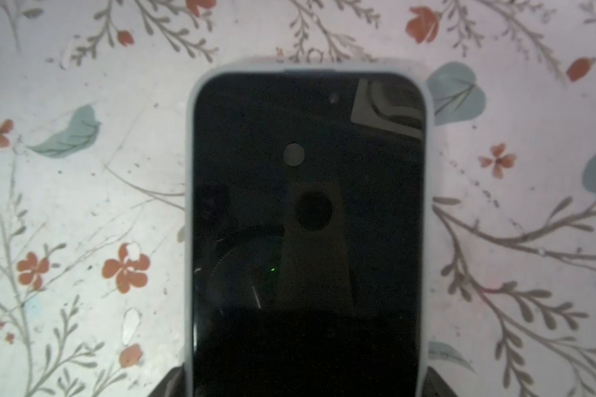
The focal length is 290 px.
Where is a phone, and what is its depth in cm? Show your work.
Position in the image: (307, 362)
Edge pixels: (187, 274), (422, 277)
Apparent size = sqrt((422 - 187)^2 + (277 - 274)^2) = 235 px
True size ≈ 7.6 cm
Distance = focal length * true size / apparent size = 290 * 7.6 / 235 = 9.4 cm
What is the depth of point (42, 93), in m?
0.11
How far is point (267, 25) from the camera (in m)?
0.10
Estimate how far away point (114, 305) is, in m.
0.10
